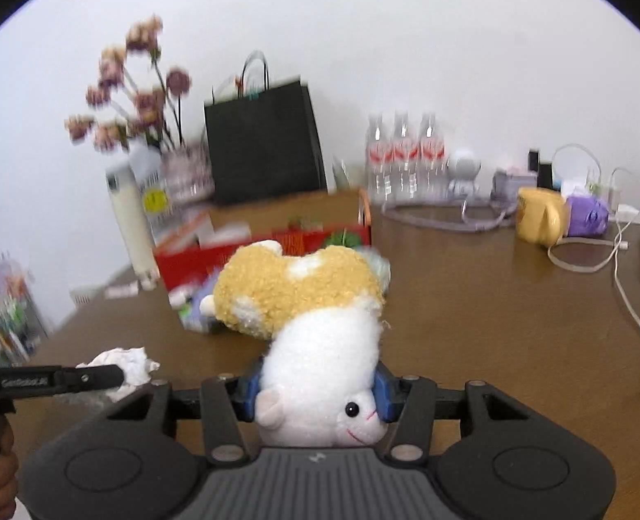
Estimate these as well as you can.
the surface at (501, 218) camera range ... 51 cm
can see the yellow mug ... yes
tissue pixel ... (125, 364)
